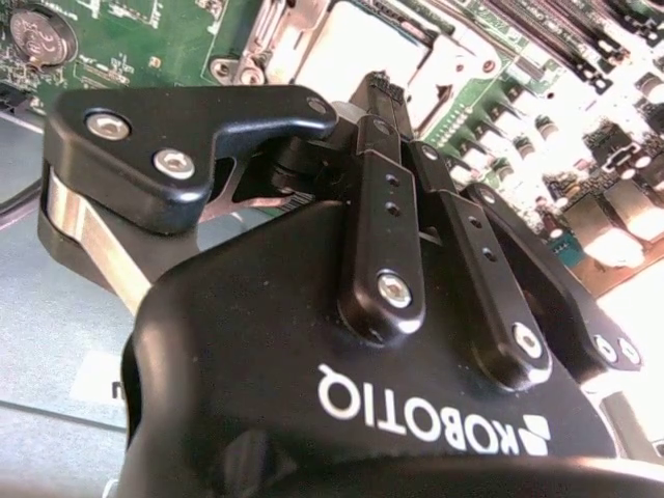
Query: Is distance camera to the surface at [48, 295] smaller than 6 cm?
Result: no
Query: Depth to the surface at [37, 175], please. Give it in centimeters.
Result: About 17.2 cm from the camera.
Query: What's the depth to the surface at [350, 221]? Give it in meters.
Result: Somewhere near 0.079 m.
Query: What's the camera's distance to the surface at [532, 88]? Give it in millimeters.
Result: 173 mm from the camera.
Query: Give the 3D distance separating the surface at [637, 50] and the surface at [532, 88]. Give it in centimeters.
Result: roughly 3.6 cm
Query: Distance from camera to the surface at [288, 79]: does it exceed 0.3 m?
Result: no
